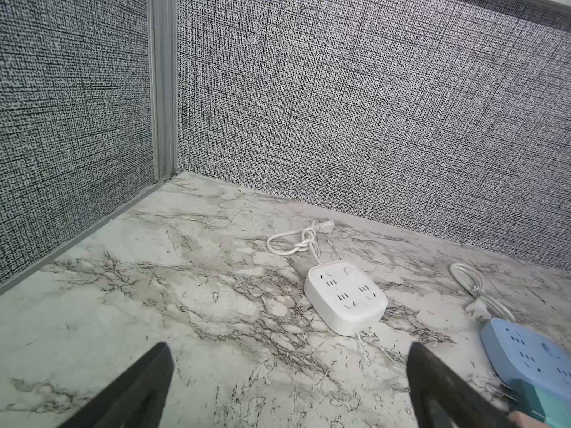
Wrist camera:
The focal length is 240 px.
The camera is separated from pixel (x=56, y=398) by 0.195 m.
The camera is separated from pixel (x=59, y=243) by 0.392 m.
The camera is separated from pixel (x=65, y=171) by 0.379 m.
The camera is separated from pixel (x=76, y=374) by 0.210 m.
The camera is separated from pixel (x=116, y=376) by 0.216 m.
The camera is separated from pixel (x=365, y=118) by 0.567 m.
